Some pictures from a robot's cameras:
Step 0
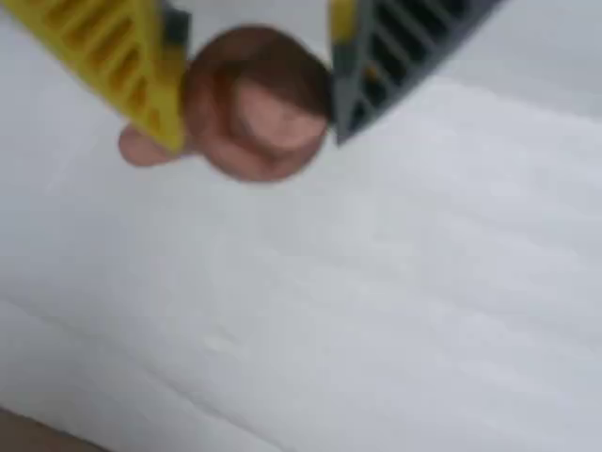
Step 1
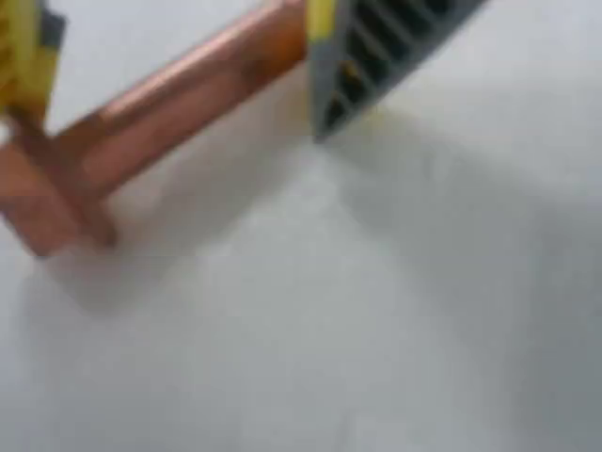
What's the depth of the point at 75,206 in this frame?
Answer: About 95 mm.
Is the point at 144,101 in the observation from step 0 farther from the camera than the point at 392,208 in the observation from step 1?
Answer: No.
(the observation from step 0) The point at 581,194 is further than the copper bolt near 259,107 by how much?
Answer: About 156 mm.
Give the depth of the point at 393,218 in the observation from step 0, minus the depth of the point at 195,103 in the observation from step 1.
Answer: 141 mm.
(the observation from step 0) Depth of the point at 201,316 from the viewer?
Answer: About 243 mm.
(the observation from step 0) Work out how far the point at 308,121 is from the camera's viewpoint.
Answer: About 92 mm.
